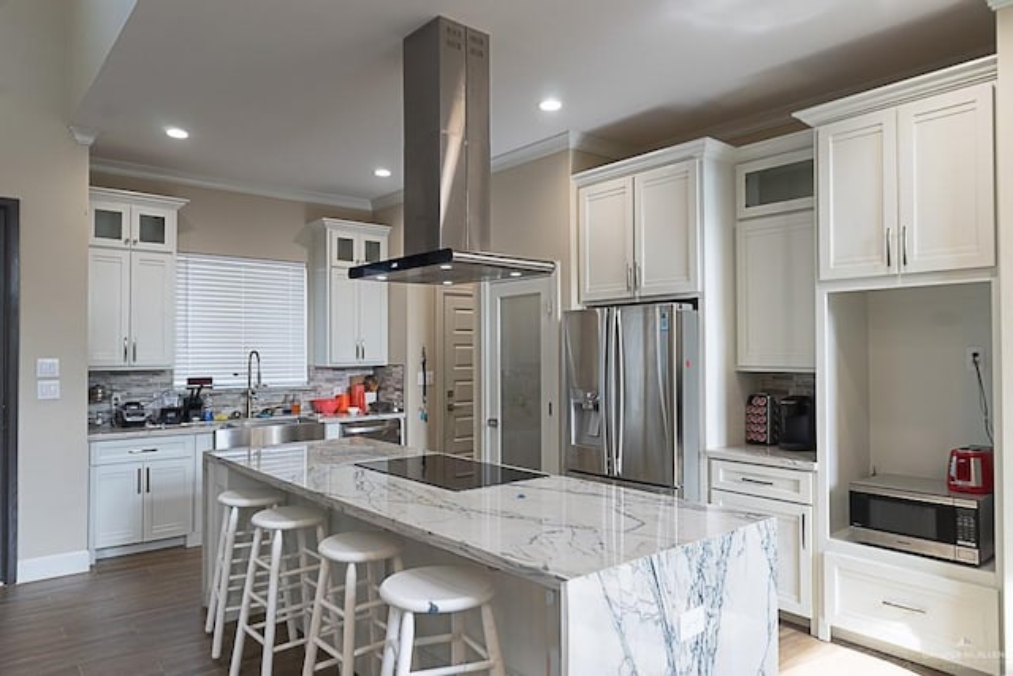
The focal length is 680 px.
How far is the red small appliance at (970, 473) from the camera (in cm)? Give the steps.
Edges: (970, 446), (970, 494)
Physical size ≈ 21.4 cm
Apparent size = 494 - 446 = 48 px
Depth = focal length * physical size / apparent size = 680 * 21.4 / 48 = 303.2 cm
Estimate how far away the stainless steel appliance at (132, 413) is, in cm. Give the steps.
Edges: (114, 415), (147, 415)
Physical size ≈ 24.5 cm
Apparent size = 147 - 114 = 33 px
Depth = focal length * physical size / apparent size = 680 * 24.5 / 33 = 504.8 cm
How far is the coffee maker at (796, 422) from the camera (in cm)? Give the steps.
Edges: (796, 394), (796, 451)
Physical size ≈ 30.7 cm
Apparent size = 451 - 394 = 57 px
Depth = focal length * physical size / apparent size = 680 * 30.7 / 57 = 366.2 cm
